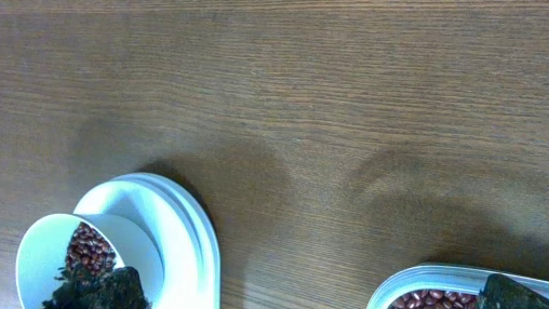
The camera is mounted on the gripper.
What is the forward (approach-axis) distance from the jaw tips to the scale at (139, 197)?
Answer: 18.4 cm
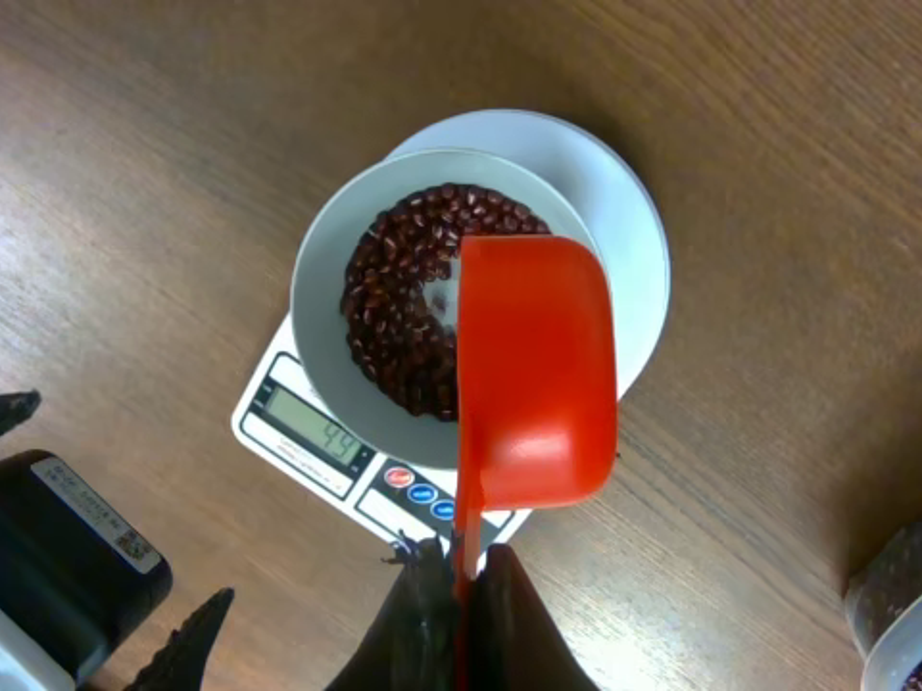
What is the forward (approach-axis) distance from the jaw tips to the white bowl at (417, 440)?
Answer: 14.3 cm
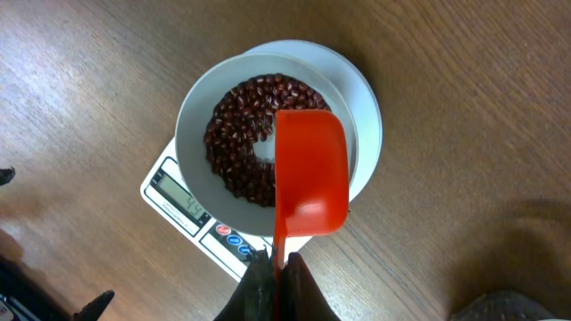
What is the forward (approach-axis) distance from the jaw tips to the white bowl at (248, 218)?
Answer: 10.8 cm
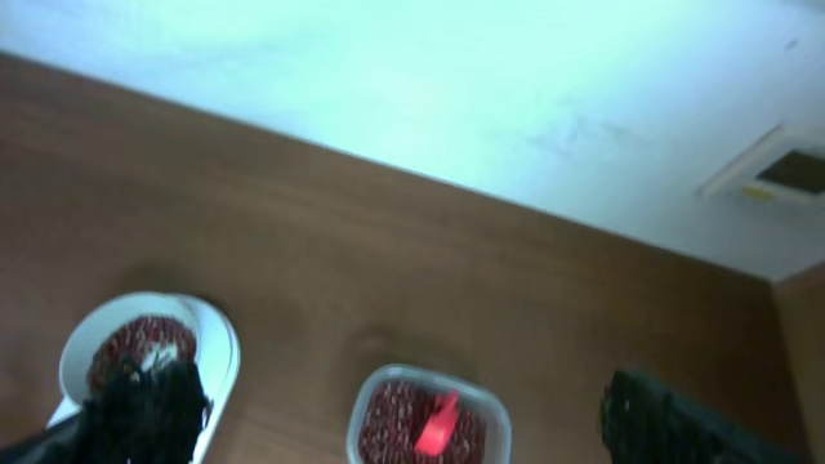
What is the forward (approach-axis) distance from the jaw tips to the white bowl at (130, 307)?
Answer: 28.7 cm
